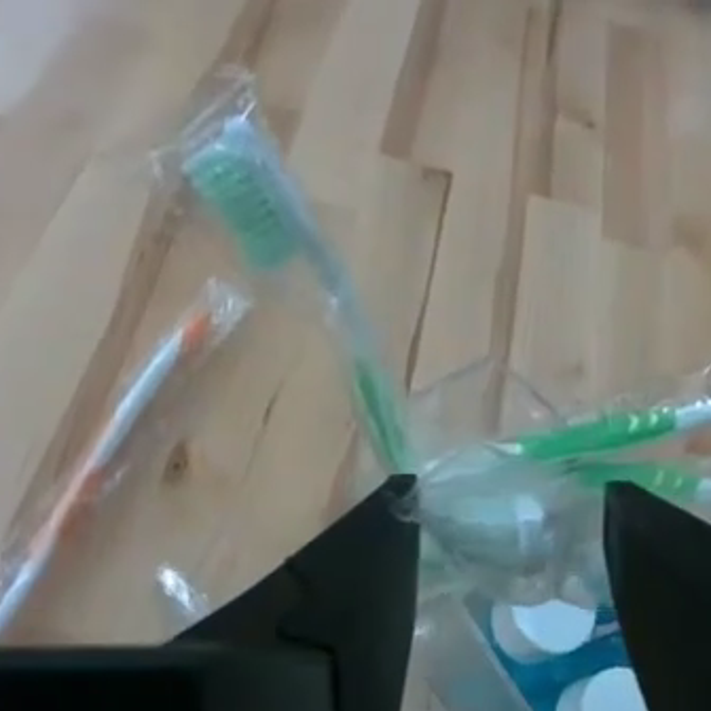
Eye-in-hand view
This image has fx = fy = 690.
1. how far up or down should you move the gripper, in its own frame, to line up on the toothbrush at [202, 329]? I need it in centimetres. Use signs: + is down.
2.2
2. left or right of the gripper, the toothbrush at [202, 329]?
left
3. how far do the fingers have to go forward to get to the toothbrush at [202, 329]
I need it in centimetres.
19.2
